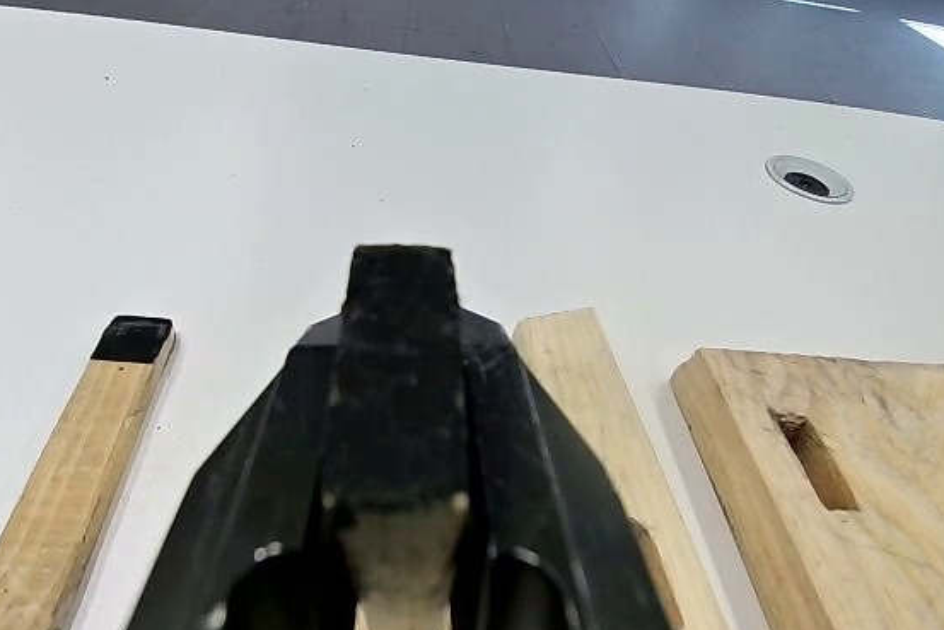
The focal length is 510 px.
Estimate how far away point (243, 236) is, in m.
0.279
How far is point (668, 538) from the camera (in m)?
0.166
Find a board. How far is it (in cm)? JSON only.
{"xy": [17, 615], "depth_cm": 14.5}
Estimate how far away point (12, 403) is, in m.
0.201
